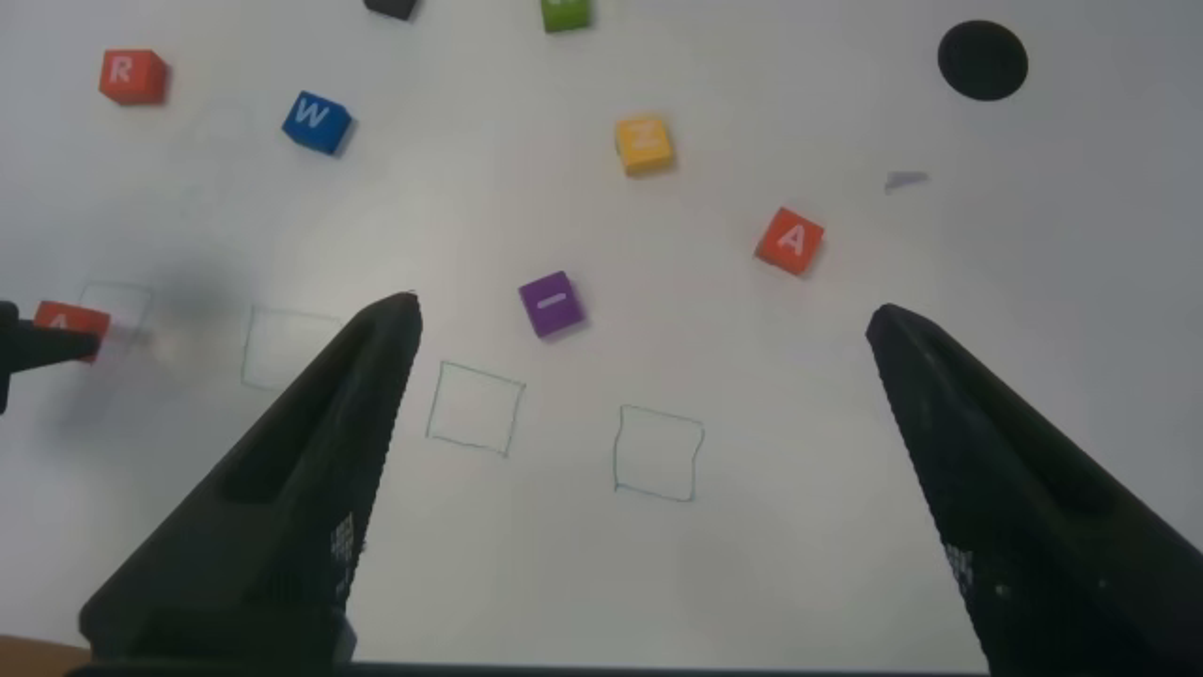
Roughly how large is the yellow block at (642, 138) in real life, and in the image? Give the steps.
Real size ≈ 3.3 cm
Opposite edges: (638, 119), (650, 170)
Size in pixels = √((650 - 638)² + (170 - 119)²) = 52 px
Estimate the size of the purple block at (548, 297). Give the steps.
Real size ≈ 3.2 cm
Opposite edges: (541, 278), (561, 328)
Size in pixels = √((561 - 541)² + (328 - 278)²) = 54 px
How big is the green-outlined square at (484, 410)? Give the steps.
Real size ≈ 5.0 cm
Opposite edges: (435, 398), (516, 418)
Size in pixels = √((516 - 435)² + (418 - 398)²) = 83 px
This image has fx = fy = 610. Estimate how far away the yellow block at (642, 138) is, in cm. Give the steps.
Distance = focal length × real size / size in pixels = 610 × 3.3 / 52 = 38.7 cm
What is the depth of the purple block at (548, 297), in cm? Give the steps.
Distance = focal length × real size / size in pixels = 610 × 3.2 / 54 = 36.1 cm
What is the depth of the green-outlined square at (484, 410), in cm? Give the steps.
Distance = focal length × real size / size in pixels = 610 × 5.0 / 83 = 36.7 cm
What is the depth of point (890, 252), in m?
0.38
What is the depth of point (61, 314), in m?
0.35
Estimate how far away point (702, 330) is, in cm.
37.2
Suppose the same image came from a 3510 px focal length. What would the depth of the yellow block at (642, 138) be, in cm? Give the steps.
Distance = focal length × real size / size in pixels = 3510 × 3.3 / 52 = 222.8 cm
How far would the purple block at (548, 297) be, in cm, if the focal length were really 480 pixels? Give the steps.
Distance = focal length × real size / size in pixels = 480 × 3.2 / 54 = 28.4 cm
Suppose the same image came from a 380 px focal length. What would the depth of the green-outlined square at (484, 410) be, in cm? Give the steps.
Distance = focal length × real size / size in pixels = 380 × 5.0 / 83 = 22.9 cm
